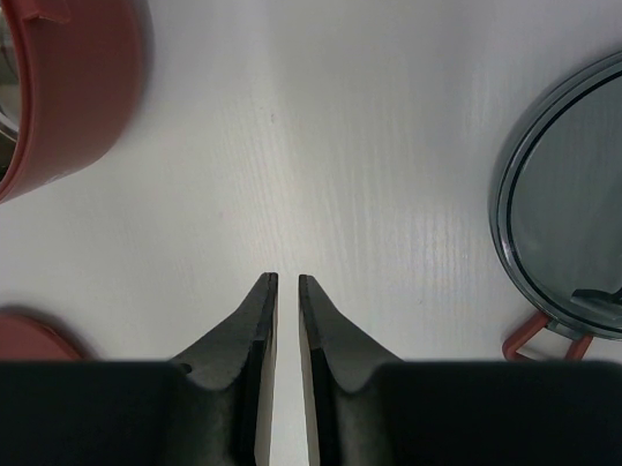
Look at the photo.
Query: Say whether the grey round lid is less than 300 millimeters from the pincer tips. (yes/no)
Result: Yes
